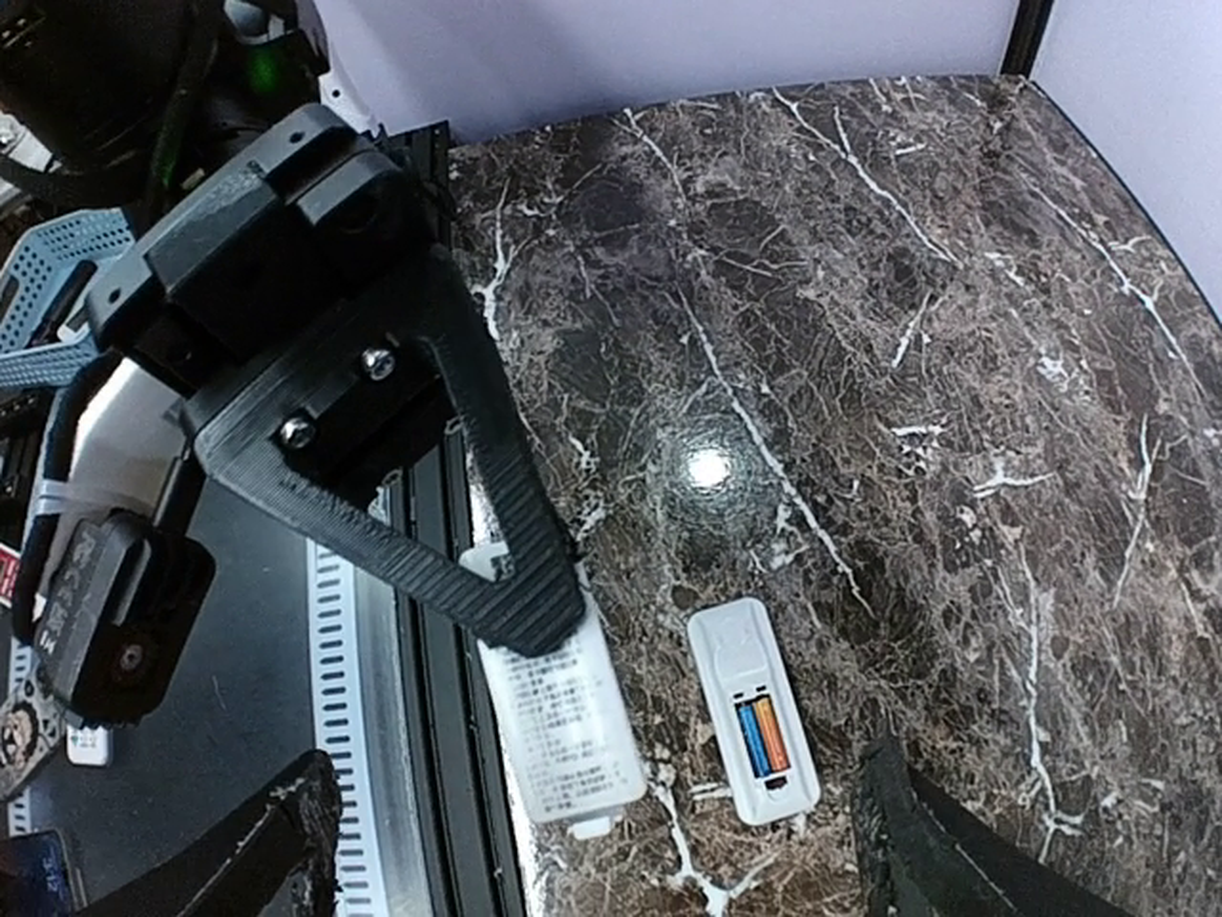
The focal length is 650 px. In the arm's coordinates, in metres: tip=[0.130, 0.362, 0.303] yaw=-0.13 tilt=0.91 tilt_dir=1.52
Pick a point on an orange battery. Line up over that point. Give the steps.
Orange battery: at (766, 715)
Where the gripper would land: (606, 787)
Gap right in the picture ≈ 0.068 m
Gap up in the picture ≈ 0.028 m
Picture right, in the arm's axes = (cos(yaw), sin(yaw)) = (cos(-0.13), sin(-0.13)) = (0.992, -0.130)
Picture up, in the arm's axes = (-sin(yaw), cos(yaw)) = (0.130, 0.992)
Move = gap right × picture right + gap up × picture up = 0.068 × (0.992, -0.130) + 0.028 × (0.130, 0.992) = (0.071, 0.019) m
New position = tip + move = (0.130, 0.362) + (0.071, 0.019) = (0.201, 0.381) m
Distance to move = √(0.071² + 0.019²) = 0.073 m
Already lined up (within 0.02 m)? 0.073 ≥ 0.02, so no
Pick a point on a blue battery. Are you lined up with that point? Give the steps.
Blue battery: at (757, 753)
Where the gripper would land: (606, 787)
Gap right in the picture ≈ 0.061 m
Gap up in the picture ≈ 0.006 m
Picture right, in the arm's axes = (cos(yaw), sin(yaw)) = (cos(-0.13), sin(-0.13)) = (0.992, -0.130)
Picture up, in the arm's axes = (-sin(yaw), cos(yaw)) = (0.130, 0.992)
Move = gap right × picture right + gap up × picture up = 0.061 × (0.992, -0.130) + 0.006 × (0.130, 0.992) = (0.061, -0.002) m
New position = tip + move = (0.130, 0.362) + (0.061, -0.002) = (0.191, 0.360) m
Distance to move = √(0.061² + (-0.002)²) = 0.061 m
Lined up (within 0.02 m)? 0.061 ≥ 0.02, so no
